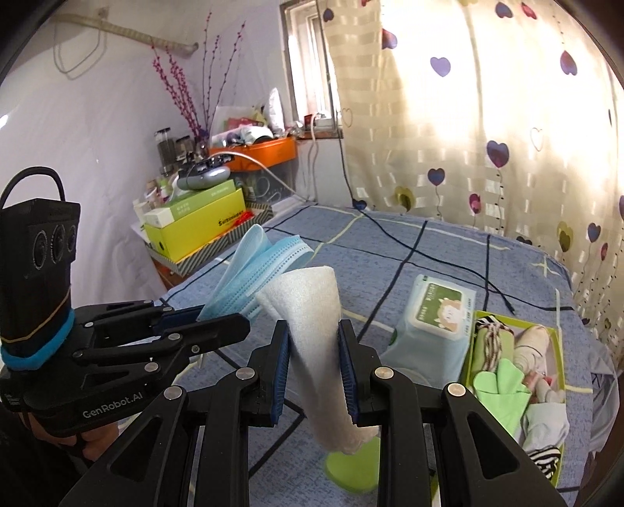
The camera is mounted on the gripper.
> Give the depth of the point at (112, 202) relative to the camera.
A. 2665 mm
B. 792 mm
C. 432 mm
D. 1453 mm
B
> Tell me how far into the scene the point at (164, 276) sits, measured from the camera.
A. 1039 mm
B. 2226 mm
A
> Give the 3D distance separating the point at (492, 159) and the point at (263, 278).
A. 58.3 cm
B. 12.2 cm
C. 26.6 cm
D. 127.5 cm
A
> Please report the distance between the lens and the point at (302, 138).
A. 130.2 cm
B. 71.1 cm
B
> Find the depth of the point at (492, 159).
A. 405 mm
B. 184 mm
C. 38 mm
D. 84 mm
A
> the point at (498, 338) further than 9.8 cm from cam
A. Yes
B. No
A
